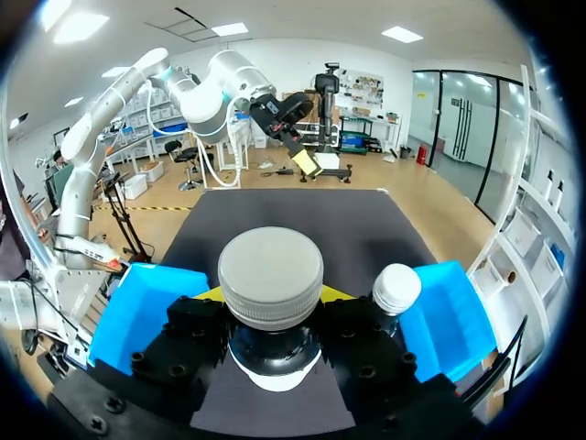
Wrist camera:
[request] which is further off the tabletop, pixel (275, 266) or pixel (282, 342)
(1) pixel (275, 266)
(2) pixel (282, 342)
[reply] 1
